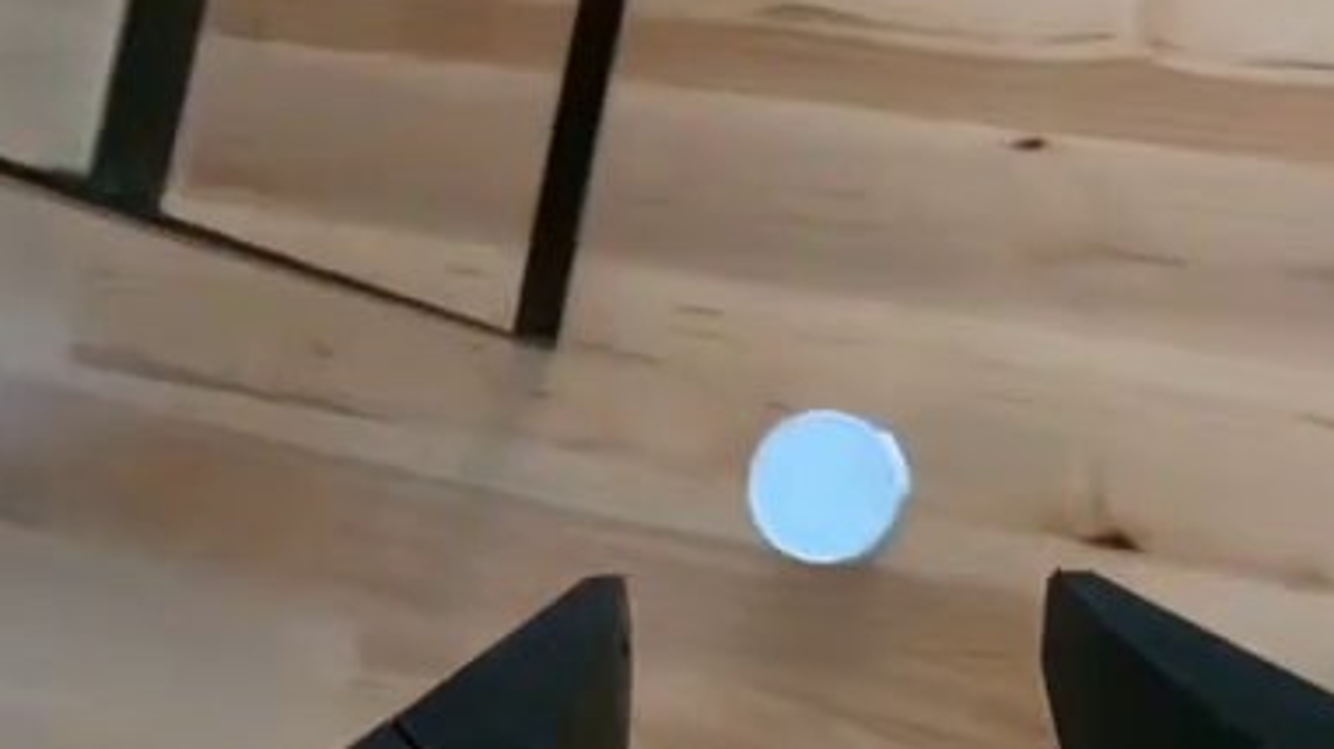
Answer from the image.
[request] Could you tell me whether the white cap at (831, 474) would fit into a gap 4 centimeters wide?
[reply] yes
